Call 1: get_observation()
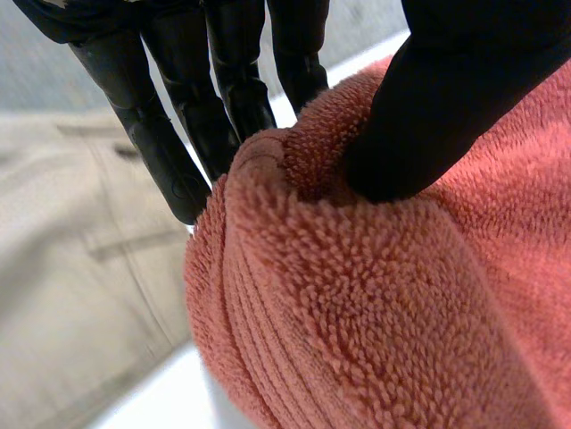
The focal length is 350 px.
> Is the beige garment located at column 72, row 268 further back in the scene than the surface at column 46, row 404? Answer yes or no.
yes
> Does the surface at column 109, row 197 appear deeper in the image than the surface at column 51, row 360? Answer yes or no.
yes
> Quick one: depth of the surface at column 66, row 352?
15.1 centimeters
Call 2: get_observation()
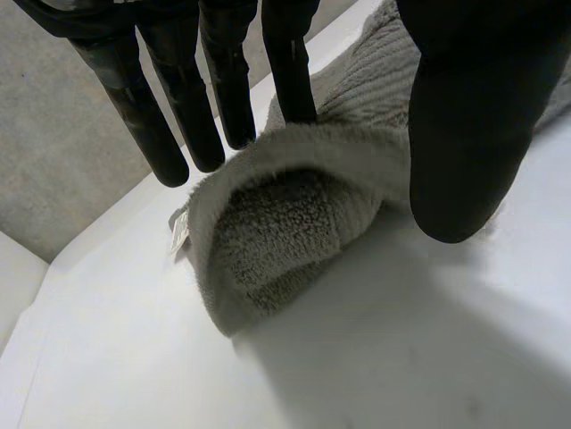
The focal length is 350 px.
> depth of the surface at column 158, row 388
19.1 centimeters
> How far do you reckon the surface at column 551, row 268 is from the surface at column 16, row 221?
68.7 centimeters
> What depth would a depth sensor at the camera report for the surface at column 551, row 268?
12.0 centimeters
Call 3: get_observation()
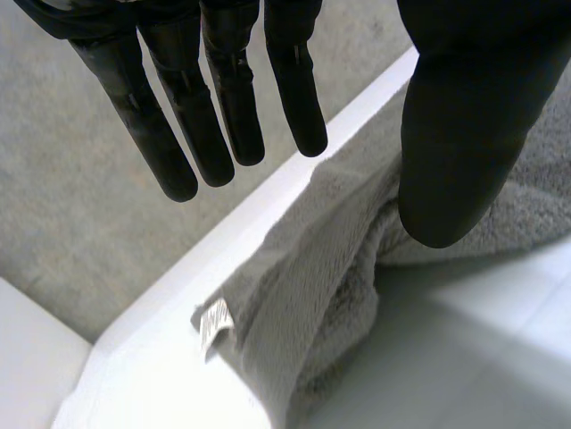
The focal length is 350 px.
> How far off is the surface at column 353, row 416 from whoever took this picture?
15.1 centimeters
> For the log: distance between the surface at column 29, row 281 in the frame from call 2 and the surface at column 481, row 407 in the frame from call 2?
59.4 centimeters
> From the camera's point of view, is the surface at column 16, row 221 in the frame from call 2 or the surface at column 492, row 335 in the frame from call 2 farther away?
the surface at column 16, row 221 in the frame from call 2
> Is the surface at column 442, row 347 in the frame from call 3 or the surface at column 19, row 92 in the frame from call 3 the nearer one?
the surface at column 442, row 347 in the frame from call 3
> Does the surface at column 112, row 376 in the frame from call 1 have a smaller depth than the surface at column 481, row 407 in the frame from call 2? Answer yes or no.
no
